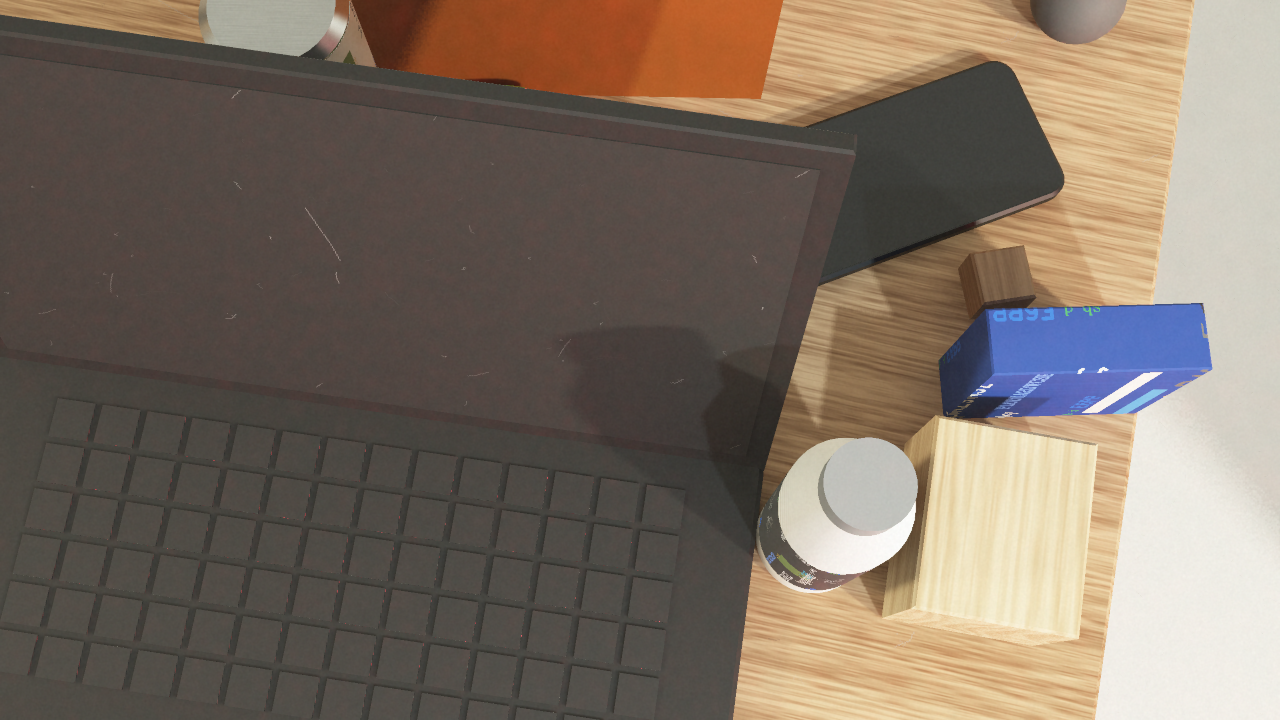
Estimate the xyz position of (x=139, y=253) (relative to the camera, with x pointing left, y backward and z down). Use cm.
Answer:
(17.9, -48.6, -3.8)

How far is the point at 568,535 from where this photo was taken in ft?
1.81

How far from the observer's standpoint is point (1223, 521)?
1.33 m

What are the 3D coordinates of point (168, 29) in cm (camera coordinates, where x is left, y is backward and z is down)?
(21.5, -61.9, -15.1)

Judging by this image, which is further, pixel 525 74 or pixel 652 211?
pixel 525 74

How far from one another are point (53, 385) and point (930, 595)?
1.198 feet

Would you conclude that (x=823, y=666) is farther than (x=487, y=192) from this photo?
Yes

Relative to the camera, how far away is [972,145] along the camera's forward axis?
1.971 feet

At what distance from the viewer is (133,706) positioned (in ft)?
1.75

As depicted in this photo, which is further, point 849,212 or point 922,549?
point 849,212

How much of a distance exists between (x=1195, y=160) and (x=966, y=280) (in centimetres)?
97.1

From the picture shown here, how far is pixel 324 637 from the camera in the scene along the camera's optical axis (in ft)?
1.77

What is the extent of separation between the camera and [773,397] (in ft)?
1.68

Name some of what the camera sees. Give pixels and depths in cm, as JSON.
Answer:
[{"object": "bottle", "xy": [837, 514], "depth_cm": 42.8}, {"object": "box", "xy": [1073, 360], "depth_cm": 50.3}]

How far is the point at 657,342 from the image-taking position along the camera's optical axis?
0.49 m

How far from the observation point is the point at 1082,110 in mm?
615

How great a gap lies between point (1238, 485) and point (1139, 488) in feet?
0.32

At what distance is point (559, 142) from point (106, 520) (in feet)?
0.90
